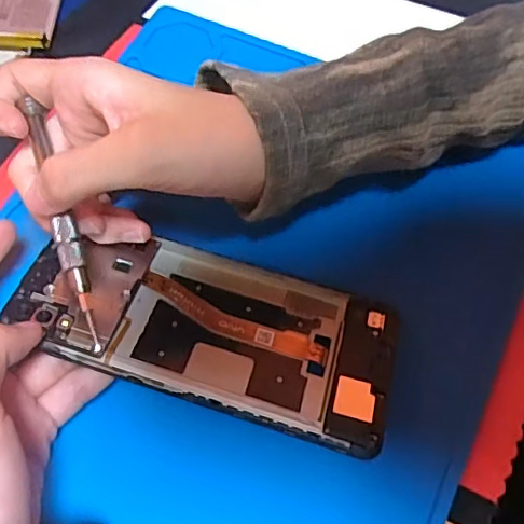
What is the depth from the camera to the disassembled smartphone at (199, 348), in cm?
24.4
